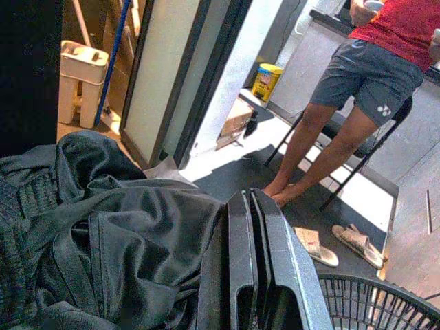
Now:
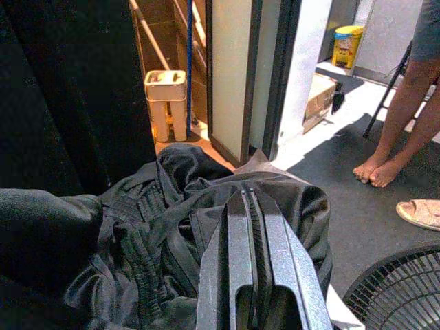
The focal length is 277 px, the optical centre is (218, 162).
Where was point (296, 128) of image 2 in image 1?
[210, 143]
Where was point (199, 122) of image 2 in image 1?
[112, 112]
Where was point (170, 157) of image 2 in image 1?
[77, 145]
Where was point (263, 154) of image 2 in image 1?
[173, 161]
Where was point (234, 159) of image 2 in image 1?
[143, 160]
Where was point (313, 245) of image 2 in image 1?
hidden
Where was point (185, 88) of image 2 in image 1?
[105, 72]
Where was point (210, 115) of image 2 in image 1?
[127, 108]
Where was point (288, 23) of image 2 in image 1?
[225, 42]
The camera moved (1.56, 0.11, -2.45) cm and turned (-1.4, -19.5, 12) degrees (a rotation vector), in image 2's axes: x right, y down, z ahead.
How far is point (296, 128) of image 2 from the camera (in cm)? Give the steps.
Match in image 1: (210, 143)
Lens distortion: small
Without the rotation = (210, 143) rotated by (1.4, 19.5, -12) degrees = (302, 127)
Parallax in x = 302 − 296 = 6 px, too small to triangulate
Depth ≈ 131.8 cm
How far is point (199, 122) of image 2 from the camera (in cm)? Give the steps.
Match in image 1: (112, 112)
Lens distortion: small
Without the rotation = (112, 112) rotated by (1.4, 19.5, -12) degrees = (202, 121)
Parallax in x = 202 − 199 = 3 px, too small to triangulate
Depth ≈ 153.3 cm
